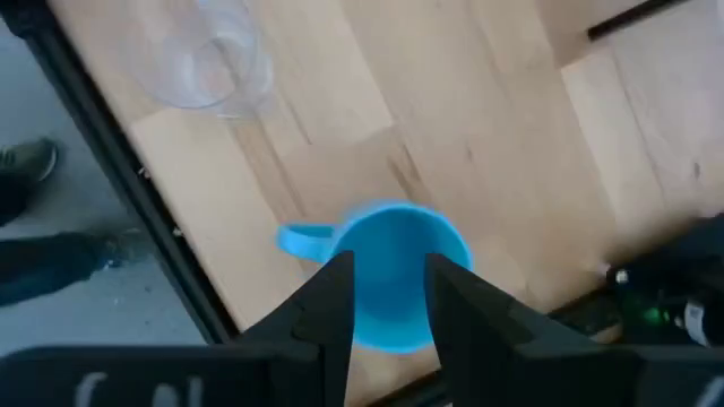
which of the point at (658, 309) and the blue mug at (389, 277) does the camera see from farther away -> The point at (658, 309)
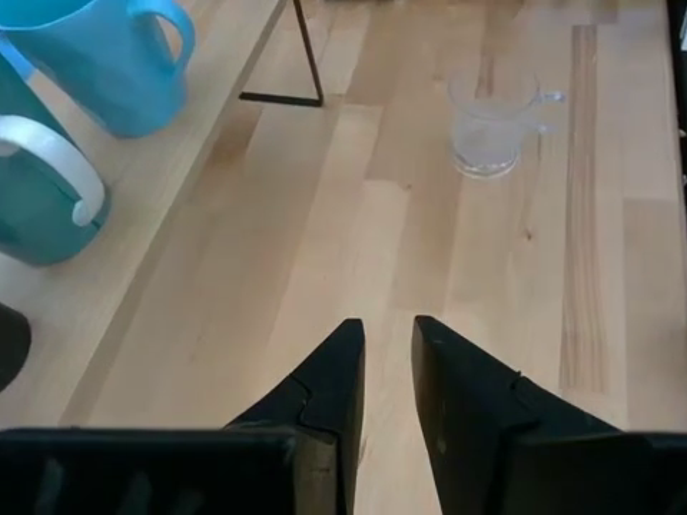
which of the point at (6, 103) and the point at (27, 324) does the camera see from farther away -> The point at (27, 324)
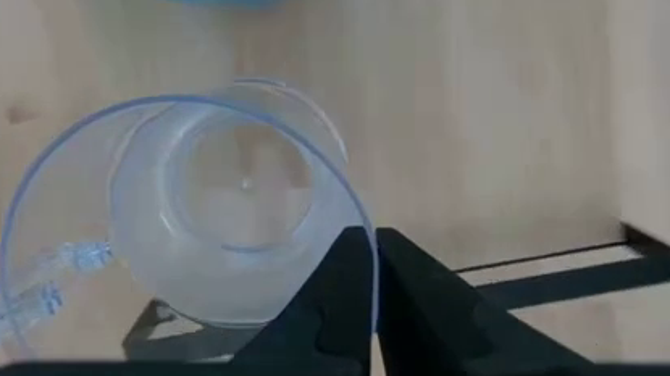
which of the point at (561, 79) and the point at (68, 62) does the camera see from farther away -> The point at (68, 62)
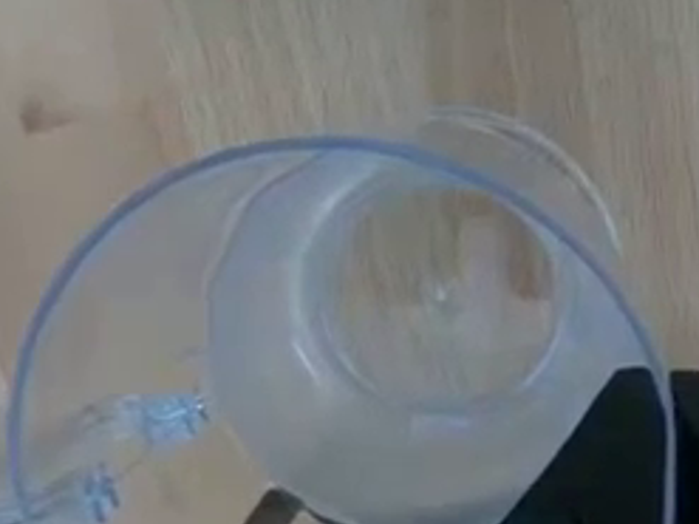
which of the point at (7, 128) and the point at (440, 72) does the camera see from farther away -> The point at (7, 128)
